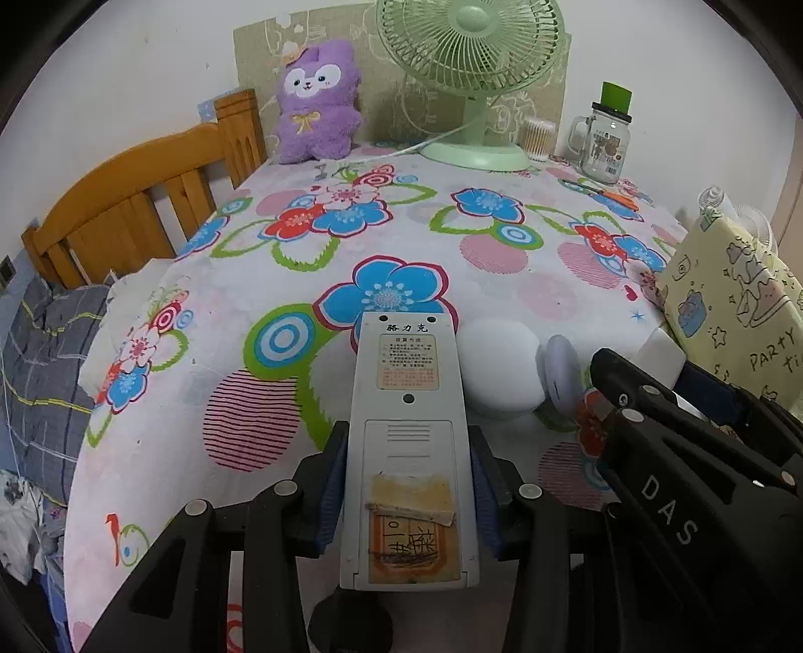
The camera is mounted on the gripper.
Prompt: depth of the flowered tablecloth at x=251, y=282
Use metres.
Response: 0.203 m

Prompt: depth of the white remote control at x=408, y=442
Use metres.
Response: 0.105 m

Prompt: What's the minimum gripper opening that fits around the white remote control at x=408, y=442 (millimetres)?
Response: 43 mm

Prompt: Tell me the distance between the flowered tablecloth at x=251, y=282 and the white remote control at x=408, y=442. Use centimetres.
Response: 17.1 cm

